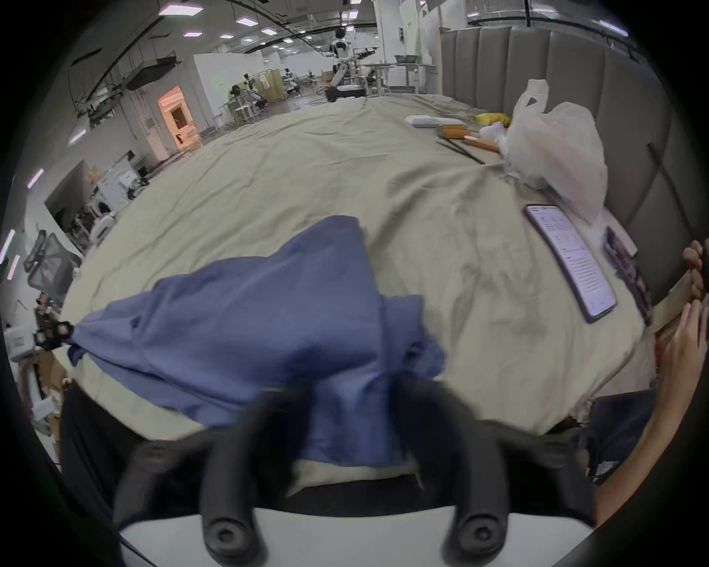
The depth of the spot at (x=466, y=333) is 13.6 cm.
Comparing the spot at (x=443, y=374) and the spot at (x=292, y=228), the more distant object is the spot at (x=292, y=228).
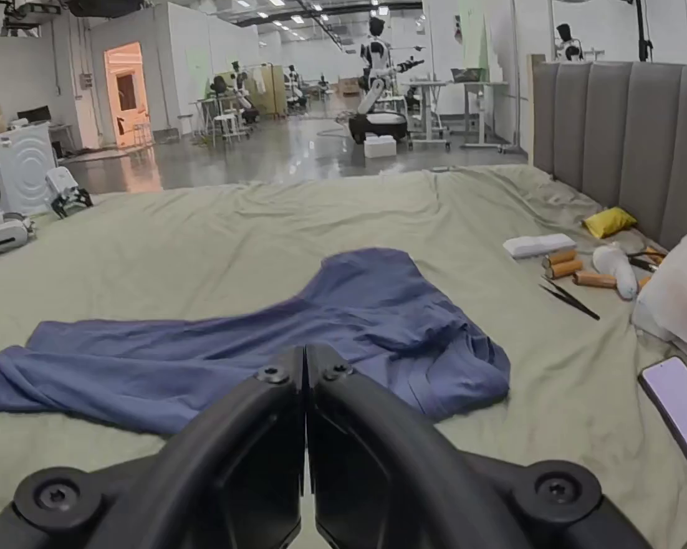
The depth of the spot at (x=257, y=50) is 601.6 cm.
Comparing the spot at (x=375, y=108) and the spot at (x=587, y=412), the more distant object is the spot at (x=375, y=108).
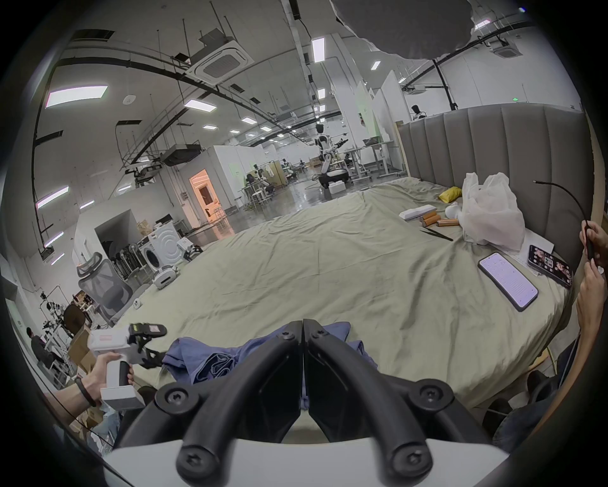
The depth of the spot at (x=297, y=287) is 47.0 cm.
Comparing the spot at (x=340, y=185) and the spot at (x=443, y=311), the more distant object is the spot at (x=340, y=185).
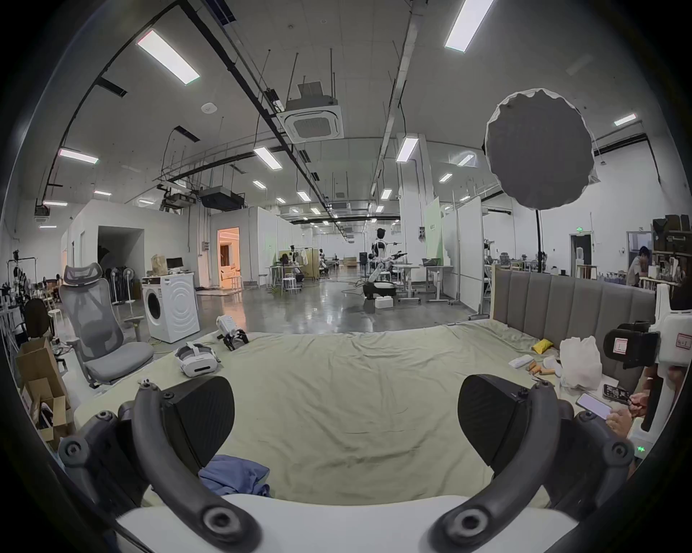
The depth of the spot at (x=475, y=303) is 271.4 cm.
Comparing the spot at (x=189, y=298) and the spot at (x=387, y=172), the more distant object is the spot at (x=387, y=172).
